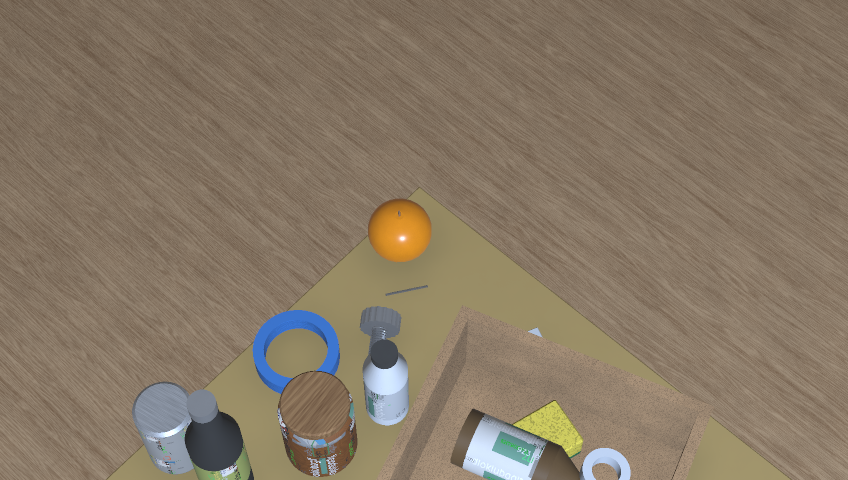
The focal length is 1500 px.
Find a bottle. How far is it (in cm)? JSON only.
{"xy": [386, 383], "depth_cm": 165.3}
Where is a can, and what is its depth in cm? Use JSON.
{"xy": [164, 425], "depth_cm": 162.0}
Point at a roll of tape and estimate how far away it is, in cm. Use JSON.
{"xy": [284, 325], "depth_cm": 179.6}
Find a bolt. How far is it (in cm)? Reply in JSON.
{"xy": [380, 323], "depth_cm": 176.8}
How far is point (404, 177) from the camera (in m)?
2.700
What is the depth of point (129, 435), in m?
2.460
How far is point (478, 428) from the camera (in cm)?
163.3
